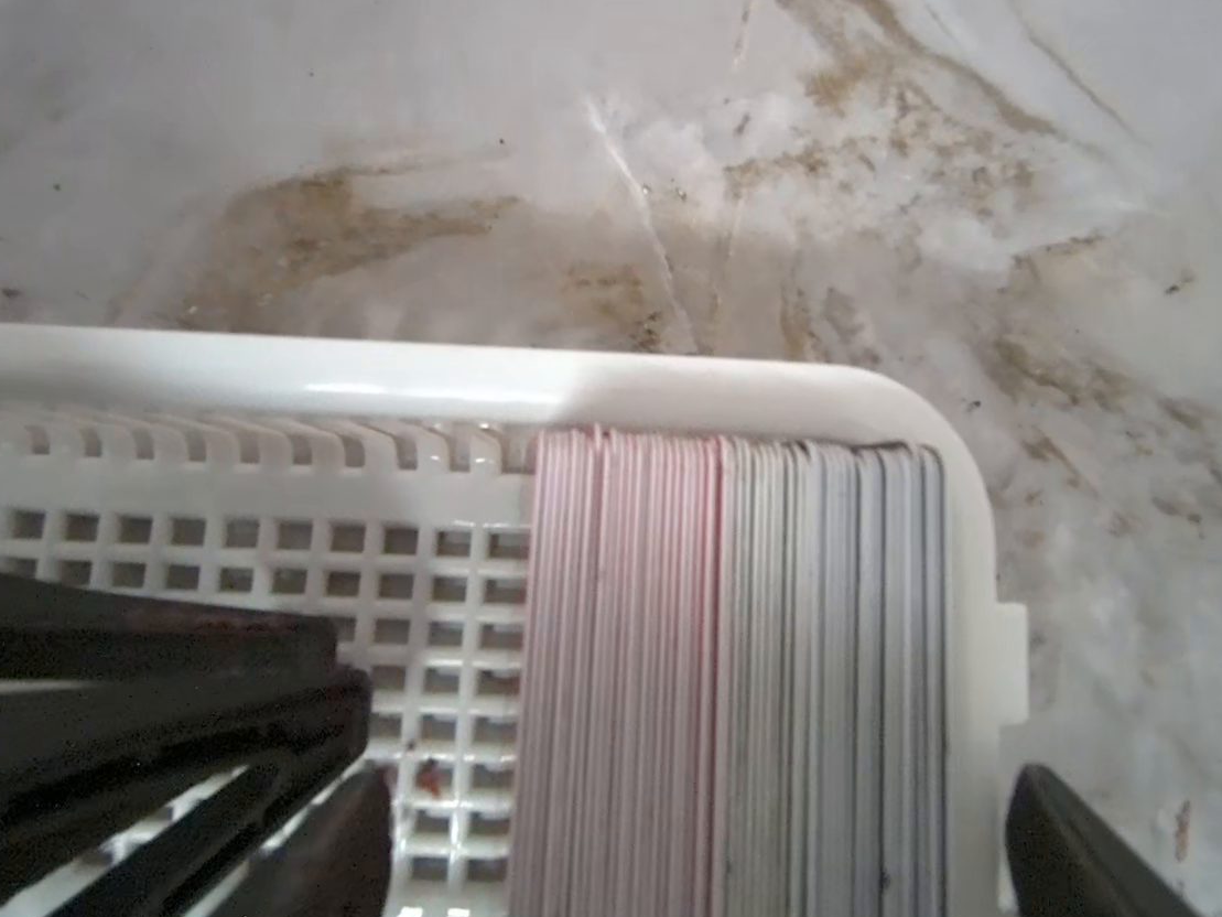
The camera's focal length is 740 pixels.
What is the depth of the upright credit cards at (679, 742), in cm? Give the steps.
Actual size ≈ 4.5 cm
Opposite edges: (518, 742), (947, 744)
Size in pixels = √((947 - 518)² + (744 - 742)²) = 429 px
Depth = focal length · actual size / size in pixels = 740 · 4.5 / 429 = 7.8 cm
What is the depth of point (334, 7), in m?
0.148
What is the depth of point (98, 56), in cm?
14.6
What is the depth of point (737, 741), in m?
0.079
